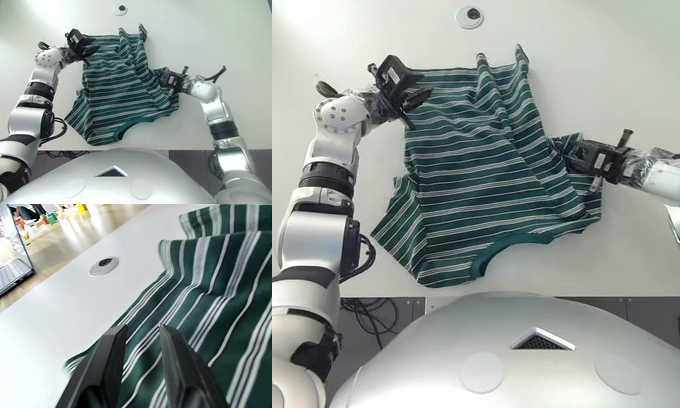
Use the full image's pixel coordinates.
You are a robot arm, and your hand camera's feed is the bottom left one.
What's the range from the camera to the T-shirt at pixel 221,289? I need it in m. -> 0.135 m
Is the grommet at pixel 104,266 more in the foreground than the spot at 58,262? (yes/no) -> yes
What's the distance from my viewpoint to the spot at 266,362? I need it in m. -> 0.087 m
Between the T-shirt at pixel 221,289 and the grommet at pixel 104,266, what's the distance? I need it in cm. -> 20.4 cm
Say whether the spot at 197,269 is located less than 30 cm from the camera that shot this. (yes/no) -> yes
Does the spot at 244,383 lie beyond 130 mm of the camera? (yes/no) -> no
